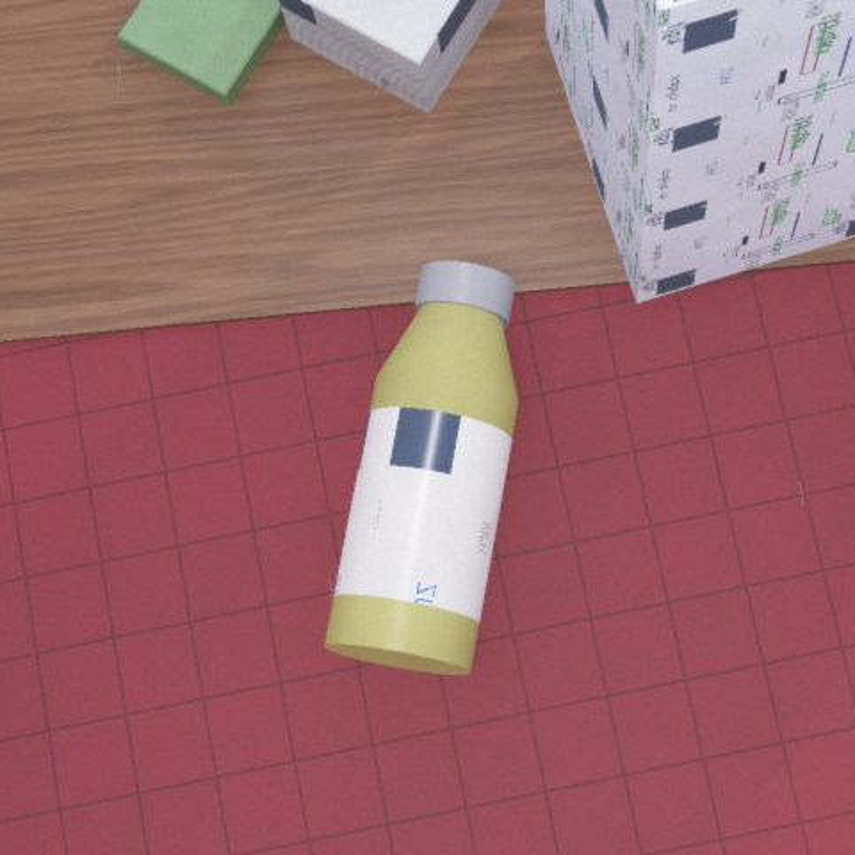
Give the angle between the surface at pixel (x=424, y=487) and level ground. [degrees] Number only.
3
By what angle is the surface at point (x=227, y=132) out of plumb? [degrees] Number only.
90
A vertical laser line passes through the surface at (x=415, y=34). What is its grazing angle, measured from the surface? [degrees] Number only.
90
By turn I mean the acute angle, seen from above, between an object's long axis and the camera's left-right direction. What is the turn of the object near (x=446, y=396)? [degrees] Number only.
80
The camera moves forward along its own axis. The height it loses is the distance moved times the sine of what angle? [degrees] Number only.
76
